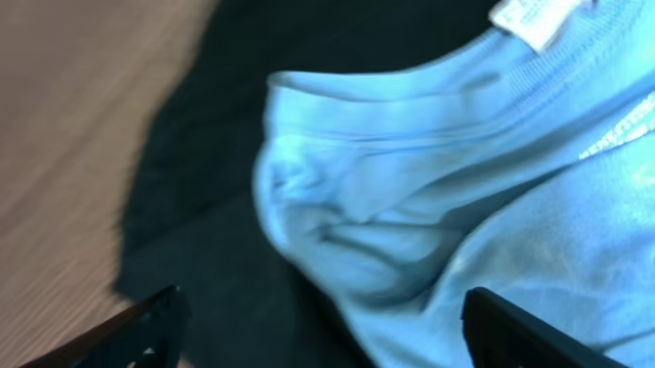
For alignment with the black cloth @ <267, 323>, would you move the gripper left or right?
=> Left, judging by the image.
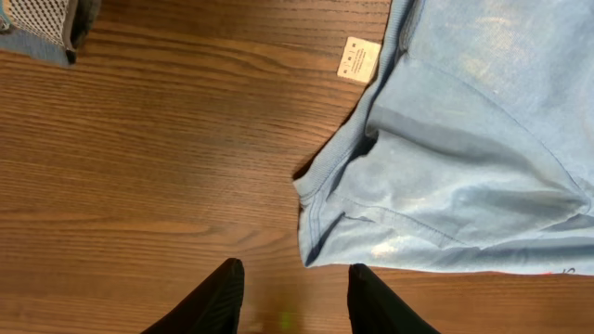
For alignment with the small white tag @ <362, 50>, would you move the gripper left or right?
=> Right, judging by the image.
